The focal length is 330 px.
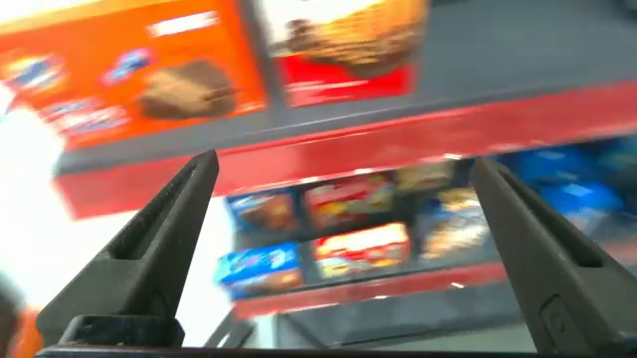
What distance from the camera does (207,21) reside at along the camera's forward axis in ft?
0.622

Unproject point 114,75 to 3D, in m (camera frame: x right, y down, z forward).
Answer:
(-0.135, -0.070, 0.210)

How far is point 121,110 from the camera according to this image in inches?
9.14

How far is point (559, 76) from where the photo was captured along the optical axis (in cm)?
24.5

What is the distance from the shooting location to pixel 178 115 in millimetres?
242

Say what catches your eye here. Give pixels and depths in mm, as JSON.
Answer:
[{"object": "orange box", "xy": [129, 70], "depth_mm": 208}, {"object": "shelf", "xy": [398, 129], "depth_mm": 239}]

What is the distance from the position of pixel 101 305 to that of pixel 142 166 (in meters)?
0.200

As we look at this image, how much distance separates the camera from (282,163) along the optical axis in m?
0.247

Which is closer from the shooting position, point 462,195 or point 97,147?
point 97,147

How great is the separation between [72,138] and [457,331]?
2.892ft

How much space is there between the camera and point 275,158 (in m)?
0.245

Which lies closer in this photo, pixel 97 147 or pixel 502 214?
pixel 502 214

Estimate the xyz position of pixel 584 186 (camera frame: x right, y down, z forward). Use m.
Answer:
(0.383, 0.007, 0.478)

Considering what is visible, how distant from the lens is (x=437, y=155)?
0.259 meters

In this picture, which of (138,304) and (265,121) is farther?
(265,121)

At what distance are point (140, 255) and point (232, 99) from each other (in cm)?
17.6

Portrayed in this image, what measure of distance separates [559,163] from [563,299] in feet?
1.760

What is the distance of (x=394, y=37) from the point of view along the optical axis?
0.683 ft
